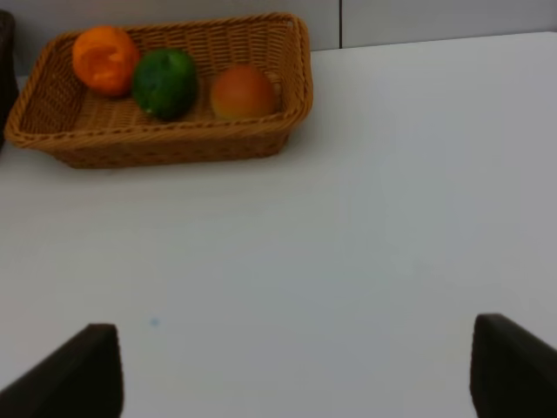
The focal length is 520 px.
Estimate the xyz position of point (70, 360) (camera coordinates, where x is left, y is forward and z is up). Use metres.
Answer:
(0.038, 0.098, -0.027)

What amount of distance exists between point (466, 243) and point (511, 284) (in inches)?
1.89

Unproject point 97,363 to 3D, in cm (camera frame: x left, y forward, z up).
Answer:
(3.6, 10.5, -3.0)

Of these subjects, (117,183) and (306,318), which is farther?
(117,183)

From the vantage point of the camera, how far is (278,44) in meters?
0.589

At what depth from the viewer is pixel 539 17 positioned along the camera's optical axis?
1.992 feet

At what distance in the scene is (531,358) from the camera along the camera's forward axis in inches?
3.72

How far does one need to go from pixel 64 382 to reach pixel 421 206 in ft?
1.364

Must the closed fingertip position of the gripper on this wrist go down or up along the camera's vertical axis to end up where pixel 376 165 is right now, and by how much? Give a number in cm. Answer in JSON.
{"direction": "up", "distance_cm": 7.6}

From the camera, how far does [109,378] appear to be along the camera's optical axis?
4.39 inches

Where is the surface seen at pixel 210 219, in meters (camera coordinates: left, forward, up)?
(0.063, 0.490, -0.006)

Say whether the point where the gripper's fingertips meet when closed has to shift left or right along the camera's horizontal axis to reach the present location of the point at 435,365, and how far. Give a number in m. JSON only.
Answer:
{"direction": "right", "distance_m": 0.109}

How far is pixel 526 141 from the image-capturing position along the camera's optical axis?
0.510 m

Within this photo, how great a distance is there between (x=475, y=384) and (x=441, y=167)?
0.407m

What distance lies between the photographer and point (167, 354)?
0.406 m

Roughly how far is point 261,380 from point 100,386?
291 mm

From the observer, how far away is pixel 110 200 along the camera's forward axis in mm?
519

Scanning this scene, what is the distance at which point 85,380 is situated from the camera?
0.100m

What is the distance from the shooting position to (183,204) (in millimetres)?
506

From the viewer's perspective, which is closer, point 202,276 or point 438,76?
point 202,276

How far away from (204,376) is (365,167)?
0.248 meters

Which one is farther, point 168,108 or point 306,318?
point 168,108

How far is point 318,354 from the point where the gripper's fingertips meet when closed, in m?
0.283

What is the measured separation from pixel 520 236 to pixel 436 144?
12.6 cm

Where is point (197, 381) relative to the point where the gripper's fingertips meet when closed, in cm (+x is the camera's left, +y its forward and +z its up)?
(6.3, 26.9, -9.4)
